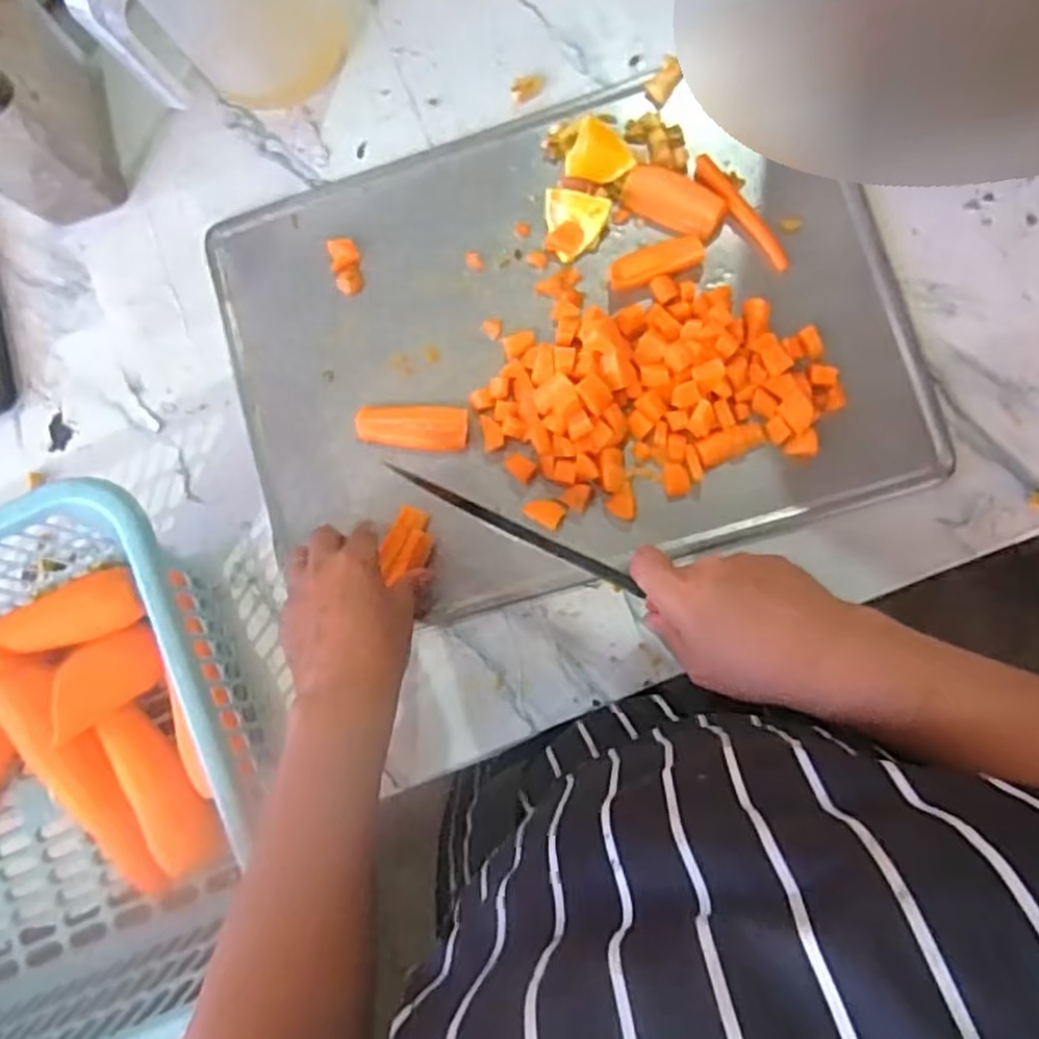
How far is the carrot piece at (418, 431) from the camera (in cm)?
55.5
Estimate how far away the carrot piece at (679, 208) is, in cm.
53.9
